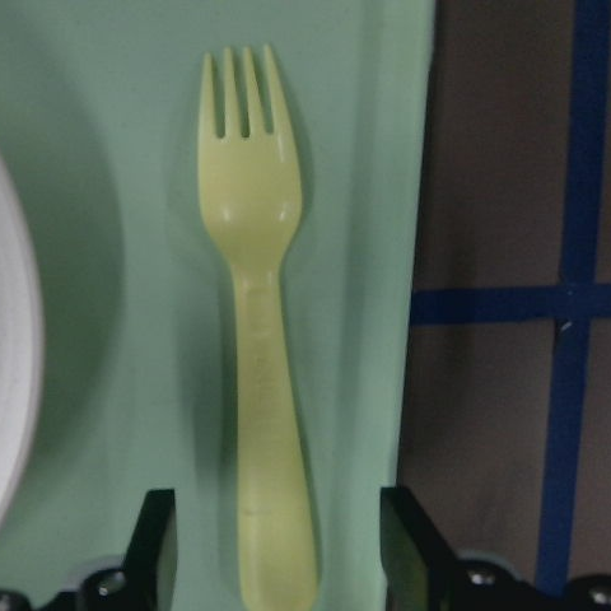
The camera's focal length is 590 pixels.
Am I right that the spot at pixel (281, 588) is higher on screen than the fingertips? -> No.
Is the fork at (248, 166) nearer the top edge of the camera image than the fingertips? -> Yes.
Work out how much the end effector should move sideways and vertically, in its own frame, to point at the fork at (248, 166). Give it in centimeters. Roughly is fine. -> Shift 1 centimeter to the left and 10 centimeters up.
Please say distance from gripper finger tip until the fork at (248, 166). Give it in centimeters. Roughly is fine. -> 10 centimeters, roughly.
